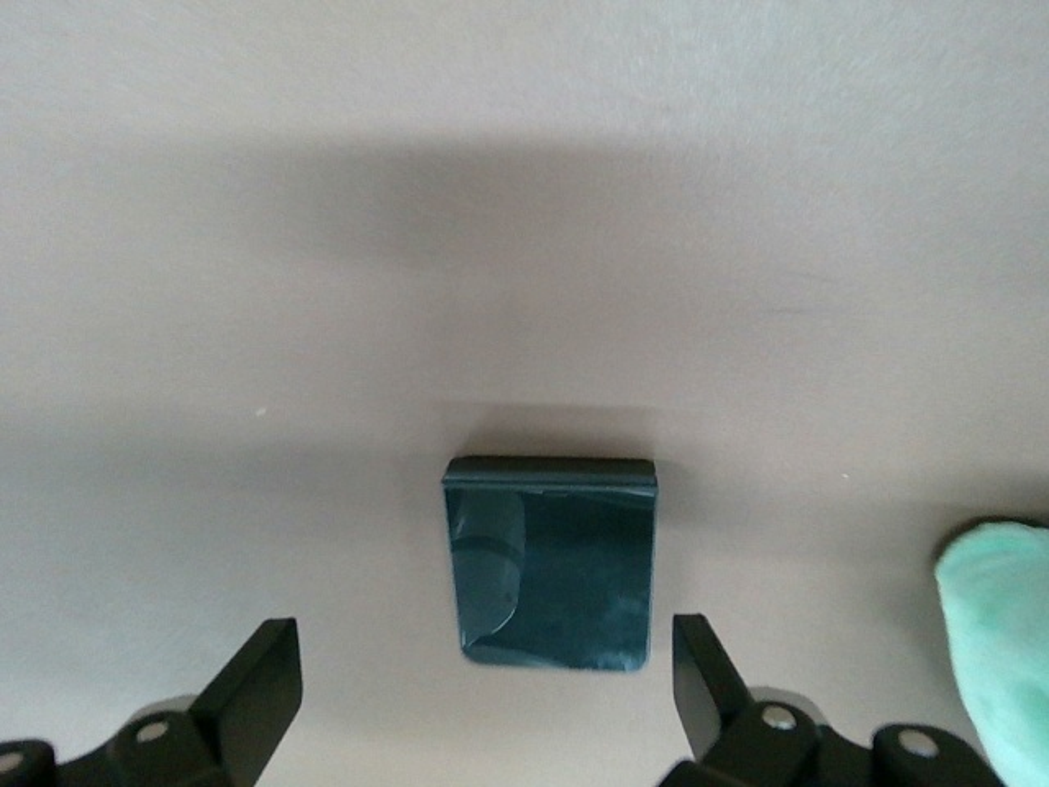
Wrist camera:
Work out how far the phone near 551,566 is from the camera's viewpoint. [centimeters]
22.4

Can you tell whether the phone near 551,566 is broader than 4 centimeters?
yep

